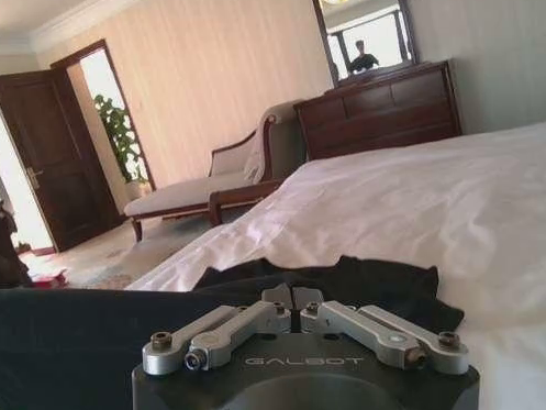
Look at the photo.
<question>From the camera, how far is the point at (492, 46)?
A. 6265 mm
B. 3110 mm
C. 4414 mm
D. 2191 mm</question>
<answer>B.</answer>
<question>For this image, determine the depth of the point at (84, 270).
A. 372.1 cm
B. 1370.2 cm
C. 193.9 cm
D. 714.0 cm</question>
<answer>A.</answer>
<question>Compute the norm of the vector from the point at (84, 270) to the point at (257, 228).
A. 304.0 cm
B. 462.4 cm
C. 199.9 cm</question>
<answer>A.</answer>
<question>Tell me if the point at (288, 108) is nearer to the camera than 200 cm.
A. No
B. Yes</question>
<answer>A.</answer>
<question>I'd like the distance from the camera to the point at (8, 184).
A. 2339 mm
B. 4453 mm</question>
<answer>B.</answer>
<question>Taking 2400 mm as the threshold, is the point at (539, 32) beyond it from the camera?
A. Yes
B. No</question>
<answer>A.</answer>
